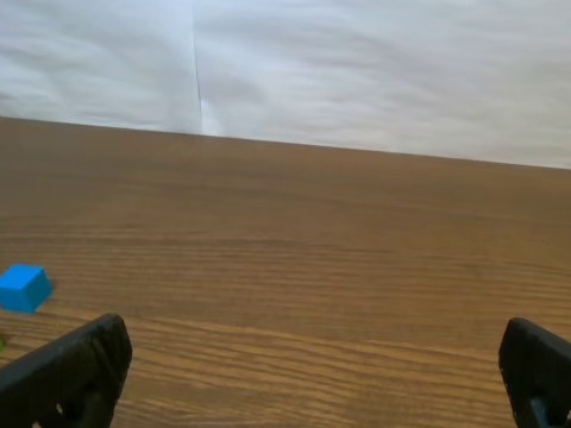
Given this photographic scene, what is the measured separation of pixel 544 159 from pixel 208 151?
52.4 cm

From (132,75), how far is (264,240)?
0.383 meters

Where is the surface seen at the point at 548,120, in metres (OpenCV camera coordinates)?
(0.393, -0.139, 0.553)

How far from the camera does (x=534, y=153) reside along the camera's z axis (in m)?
0.584

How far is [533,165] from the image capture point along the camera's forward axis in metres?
0.595

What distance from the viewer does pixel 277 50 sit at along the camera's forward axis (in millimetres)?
561

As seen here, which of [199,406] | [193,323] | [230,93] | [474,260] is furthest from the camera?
[230,93]

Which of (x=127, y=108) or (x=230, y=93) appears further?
(x=127, y=108)

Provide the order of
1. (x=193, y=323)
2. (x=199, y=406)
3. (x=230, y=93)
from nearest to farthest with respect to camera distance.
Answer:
1. (x=199, y=406)
2. (x=193, y=323)
3. (x=230, y=93)

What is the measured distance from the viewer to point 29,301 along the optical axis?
321 millimetres

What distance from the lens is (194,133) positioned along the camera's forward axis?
0.656 m

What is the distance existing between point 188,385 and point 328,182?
0.327m

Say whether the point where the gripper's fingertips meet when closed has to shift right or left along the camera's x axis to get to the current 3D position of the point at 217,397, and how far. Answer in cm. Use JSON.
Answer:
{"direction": "left", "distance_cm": 5.3}

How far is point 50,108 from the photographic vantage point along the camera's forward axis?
0.675 metres

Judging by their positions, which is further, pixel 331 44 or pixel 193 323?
pixel 331 44

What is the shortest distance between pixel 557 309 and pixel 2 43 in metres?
0.813

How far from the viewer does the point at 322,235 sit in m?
0.425

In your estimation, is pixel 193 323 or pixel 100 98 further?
pixel 100 98

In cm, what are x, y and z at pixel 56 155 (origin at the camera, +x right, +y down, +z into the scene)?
(-32.3, -8.3, 57.3)

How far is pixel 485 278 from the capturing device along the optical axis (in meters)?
0.370

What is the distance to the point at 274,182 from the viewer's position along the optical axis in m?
0.522

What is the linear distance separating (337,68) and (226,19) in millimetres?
168

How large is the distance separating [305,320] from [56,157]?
447mm

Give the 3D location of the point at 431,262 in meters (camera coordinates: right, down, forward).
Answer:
(0.150, 0.050, 0.390)

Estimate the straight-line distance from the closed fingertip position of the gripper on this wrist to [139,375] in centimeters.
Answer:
22.5

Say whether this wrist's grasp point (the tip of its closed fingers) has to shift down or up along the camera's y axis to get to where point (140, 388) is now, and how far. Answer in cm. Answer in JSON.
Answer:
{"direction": "down", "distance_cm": 8.7}

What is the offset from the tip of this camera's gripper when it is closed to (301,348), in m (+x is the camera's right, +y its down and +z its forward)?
(0.006, 0.073, 0.200)
